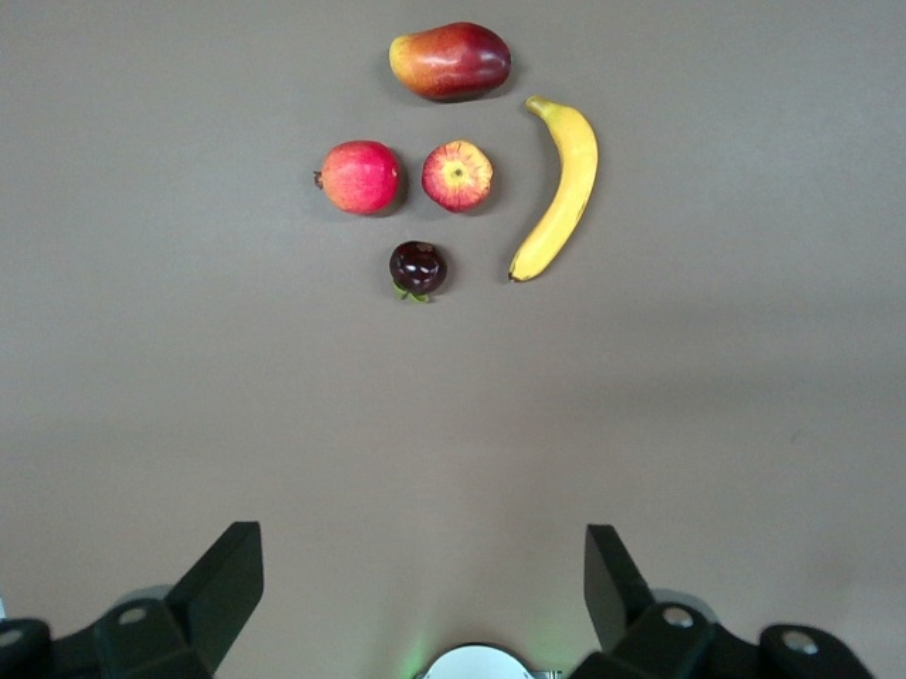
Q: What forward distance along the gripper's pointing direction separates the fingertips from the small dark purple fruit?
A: 41.7 centimetres
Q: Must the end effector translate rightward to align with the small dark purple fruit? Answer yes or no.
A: No
